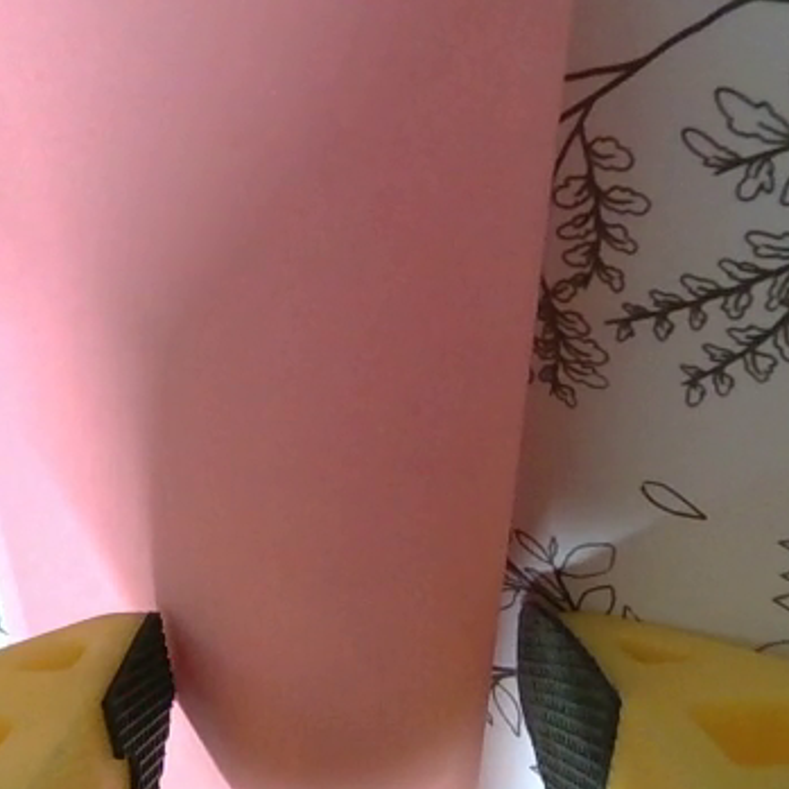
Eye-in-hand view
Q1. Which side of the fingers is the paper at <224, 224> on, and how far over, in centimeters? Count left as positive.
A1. +1.2

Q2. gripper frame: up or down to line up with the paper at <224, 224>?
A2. up

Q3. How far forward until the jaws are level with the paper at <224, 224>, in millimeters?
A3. 6

